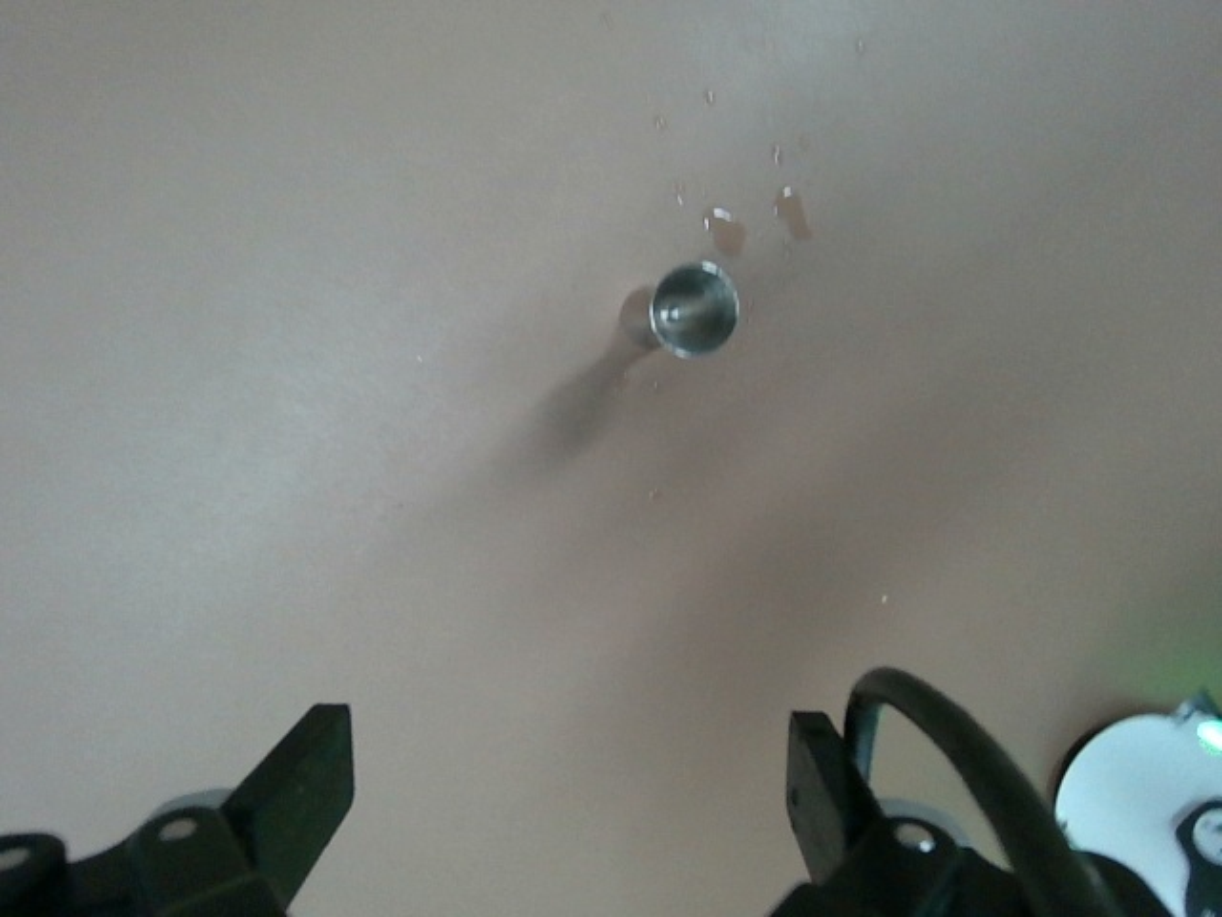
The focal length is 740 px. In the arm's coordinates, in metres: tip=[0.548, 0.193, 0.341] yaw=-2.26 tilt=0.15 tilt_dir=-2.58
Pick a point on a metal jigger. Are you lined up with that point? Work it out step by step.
Metal jigger: pixel (690, 316)
Spot straight below the gripper: (529, 491)
Error right in the image ≈ 0.088 m
Error up in the image ≈ 0.109 m
Image right, in the arm's axes = (cos(yaw), sin(yaw)) = (cos(-2.26), sin(-2.26)) = (-0.636, -0.772)
Image up, in the arm's axes = (-sin(yaw), cos(yaw)) = (0.772, -0.636)
Move = error right × image right + error up × image up = 0.088 × (-0.636, -0.772) + 0.109 × (0.772, -0.636) = (0.028, -0.137) m
Goal = tip + move = (0.548, 0.193) + (0.028, -0.137) = (0.576, 0.056) m
Length of the move = √(0.028² + (-0.137)²) = 0.140 m
Lined up (within 0.02 m)? 0.140 ≥ 0.02, so no
